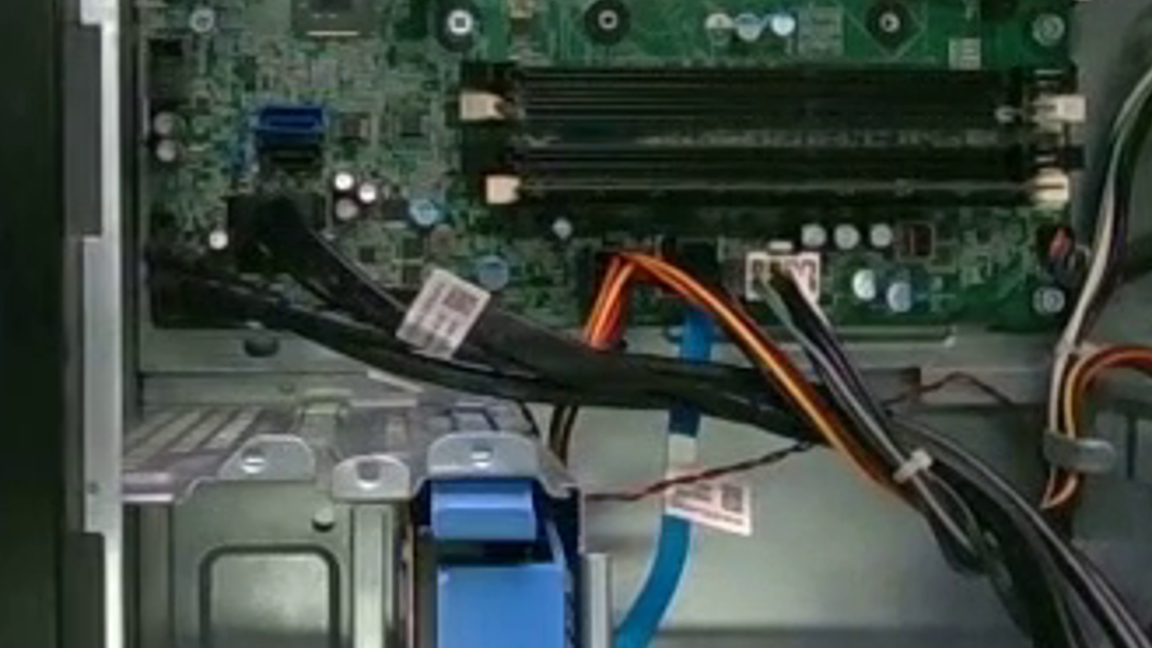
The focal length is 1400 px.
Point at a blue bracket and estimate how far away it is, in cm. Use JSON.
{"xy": [502, 569], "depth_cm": 22.4}
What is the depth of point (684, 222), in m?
0.361
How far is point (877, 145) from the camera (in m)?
0.362
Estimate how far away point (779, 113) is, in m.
0.362
